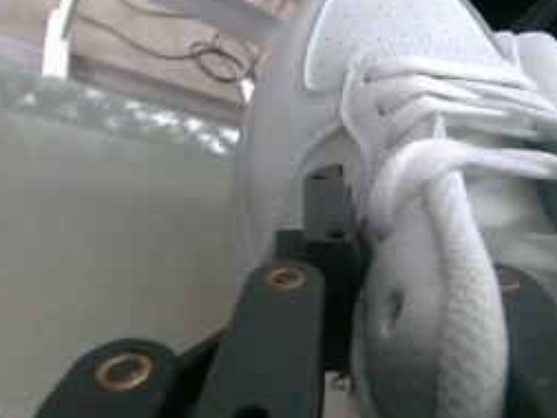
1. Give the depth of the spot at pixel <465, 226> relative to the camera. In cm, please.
Around 7.6cm.
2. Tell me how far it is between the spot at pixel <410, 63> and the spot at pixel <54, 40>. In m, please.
Around 1.694m.
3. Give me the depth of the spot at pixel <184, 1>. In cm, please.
Around 169.0cm.
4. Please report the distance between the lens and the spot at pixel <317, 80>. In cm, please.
Around 15.3cm.
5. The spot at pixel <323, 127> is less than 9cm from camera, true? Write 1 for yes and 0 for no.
0
